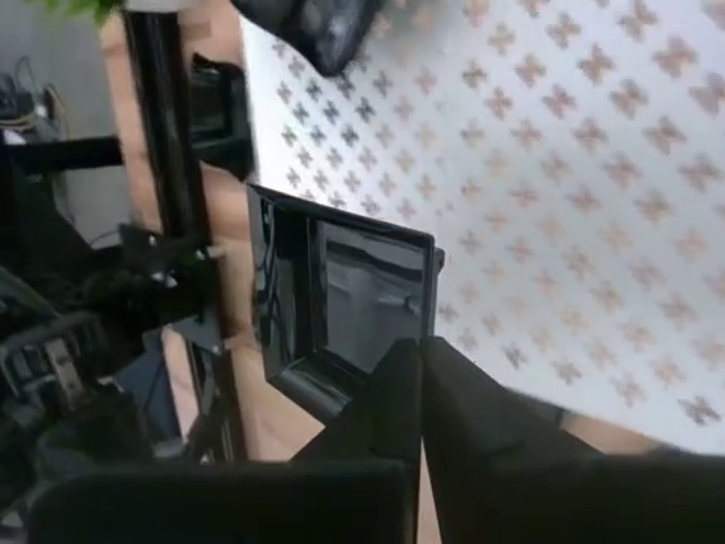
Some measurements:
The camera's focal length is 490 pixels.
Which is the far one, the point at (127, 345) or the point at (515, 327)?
point at (127, 345)
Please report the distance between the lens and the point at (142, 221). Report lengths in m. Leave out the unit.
0.607
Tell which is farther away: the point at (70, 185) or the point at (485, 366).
point at (70, 185)
